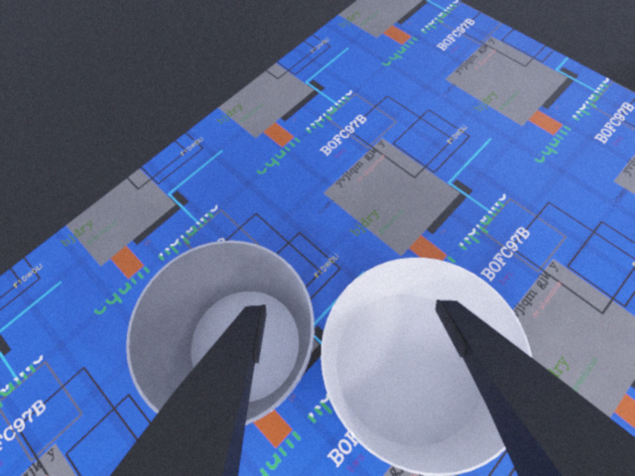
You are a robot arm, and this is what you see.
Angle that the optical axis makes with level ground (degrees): 66 degrees
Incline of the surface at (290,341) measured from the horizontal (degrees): 0 degrees
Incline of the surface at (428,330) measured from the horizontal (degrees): 0 degrees
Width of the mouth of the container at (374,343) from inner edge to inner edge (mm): 132 millimeters
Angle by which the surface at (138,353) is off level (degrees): 86 degrees
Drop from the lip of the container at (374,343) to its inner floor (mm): 61 millimeters
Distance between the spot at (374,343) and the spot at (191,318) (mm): 150 millimeters
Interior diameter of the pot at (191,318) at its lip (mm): 118 millimeters
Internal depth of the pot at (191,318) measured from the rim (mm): 73 millimeters
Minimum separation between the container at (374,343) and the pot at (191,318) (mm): 6 millimeters
